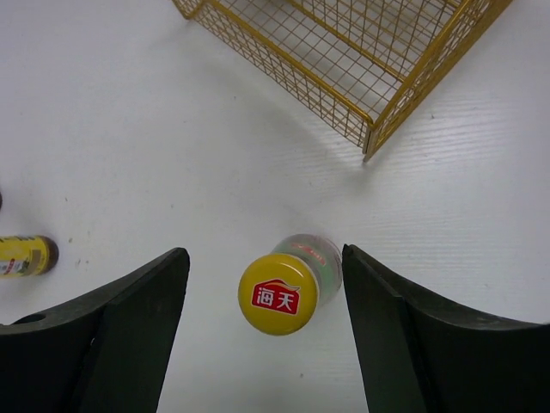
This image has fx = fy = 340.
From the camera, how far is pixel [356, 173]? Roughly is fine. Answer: Somewhere near 0.32 m.
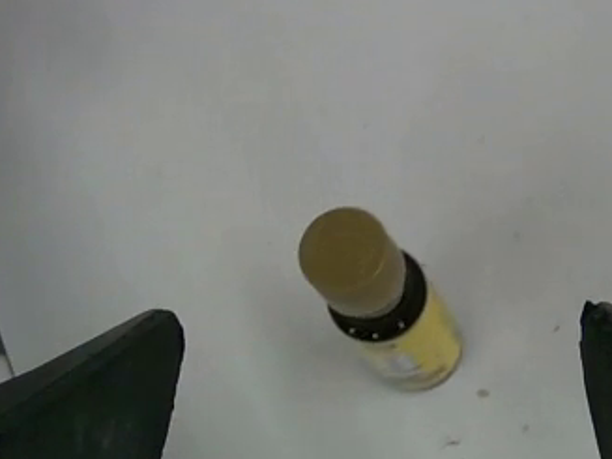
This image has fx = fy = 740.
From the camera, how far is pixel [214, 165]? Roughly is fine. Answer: Somewhere near 0.43 m.
